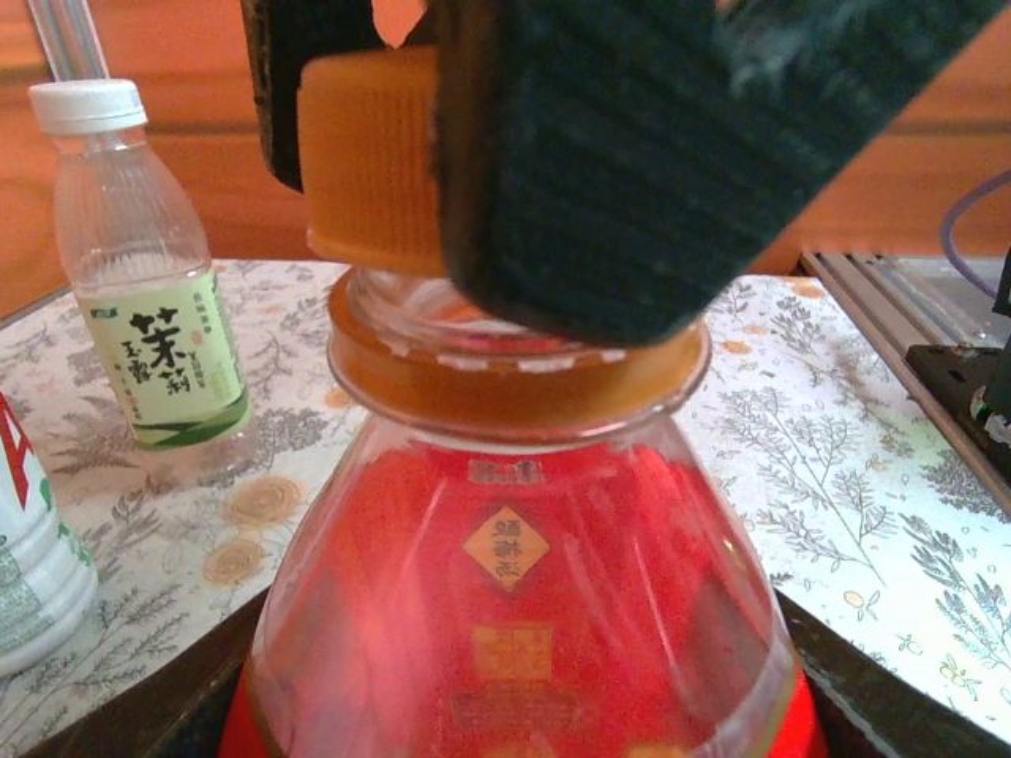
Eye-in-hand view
Seen from the camera, the pale green label located at (x=163, y=340) lies at a depth of 29.1 cm.
In reality, the white cap located at (x=86, y=106) is 2.1 cm wide.
The pale green label located at (x=163, y=340) and the ribbed orange-gold cap located at (x=381, y=158) sit about 28.4 cm from each other.
Out of the ribbed orange-gold cap located at (x=381, y=158) and the white cap located at (x=86, y=106), the one further from the camera is the white cap.
